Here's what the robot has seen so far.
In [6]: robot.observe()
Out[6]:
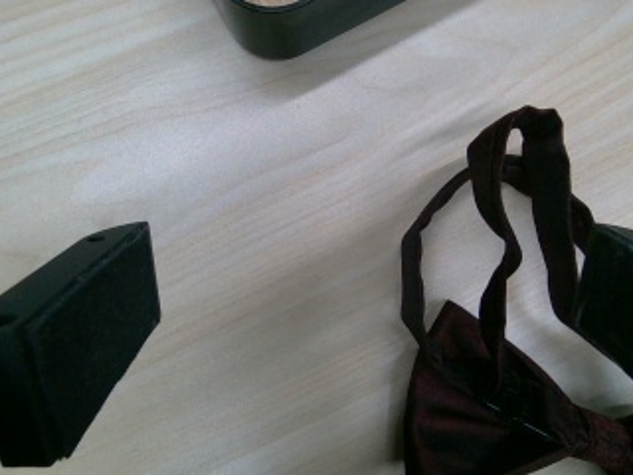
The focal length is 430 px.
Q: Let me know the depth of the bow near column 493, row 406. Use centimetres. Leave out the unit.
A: 13.8
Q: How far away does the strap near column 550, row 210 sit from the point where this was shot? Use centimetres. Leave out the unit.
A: 14.0
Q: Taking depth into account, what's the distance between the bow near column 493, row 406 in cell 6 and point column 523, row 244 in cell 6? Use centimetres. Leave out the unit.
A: 5.7
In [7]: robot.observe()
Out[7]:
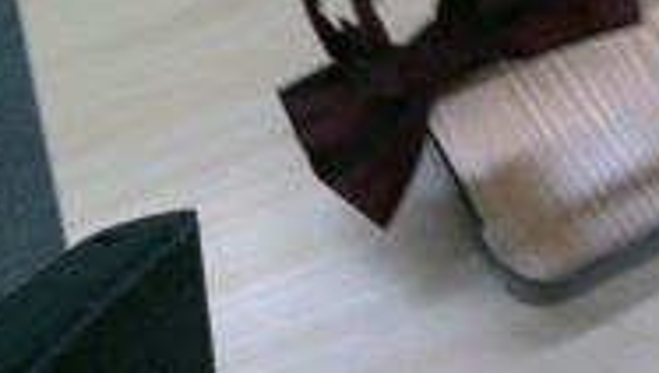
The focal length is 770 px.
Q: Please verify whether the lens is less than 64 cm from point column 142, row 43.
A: Yep
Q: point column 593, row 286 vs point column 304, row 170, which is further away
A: point column 304, row 170
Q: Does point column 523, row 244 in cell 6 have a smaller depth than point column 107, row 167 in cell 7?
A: Yep
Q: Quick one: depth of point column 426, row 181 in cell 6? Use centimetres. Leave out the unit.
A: 15.2
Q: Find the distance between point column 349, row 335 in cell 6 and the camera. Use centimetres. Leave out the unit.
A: 14.6
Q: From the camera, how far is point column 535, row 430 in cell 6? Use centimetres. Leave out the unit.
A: 13.7
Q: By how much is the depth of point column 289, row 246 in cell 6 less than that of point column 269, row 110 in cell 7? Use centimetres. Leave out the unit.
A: 18.2
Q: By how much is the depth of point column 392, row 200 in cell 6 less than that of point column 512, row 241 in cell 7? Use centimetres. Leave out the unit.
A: 11.8
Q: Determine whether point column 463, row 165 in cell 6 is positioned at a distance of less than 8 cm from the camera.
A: Nope
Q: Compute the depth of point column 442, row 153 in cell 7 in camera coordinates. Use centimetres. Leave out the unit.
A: 27.5
